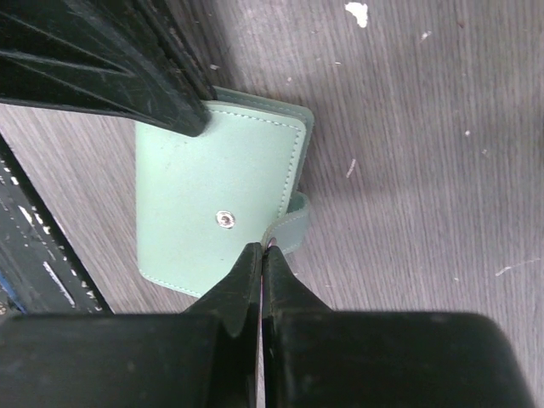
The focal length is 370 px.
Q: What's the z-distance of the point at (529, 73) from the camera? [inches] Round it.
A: approx. 6 inches
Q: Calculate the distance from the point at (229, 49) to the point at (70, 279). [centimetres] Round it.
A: approx. 18 centimetres
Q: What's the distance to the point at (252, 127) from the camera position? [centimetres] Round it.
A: approx. 15 centimetres
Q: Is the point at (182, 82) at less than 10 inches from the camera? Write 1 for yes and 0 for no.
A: 1
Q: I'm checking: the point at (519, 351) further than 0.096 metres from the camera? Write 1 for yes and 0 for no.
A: 1
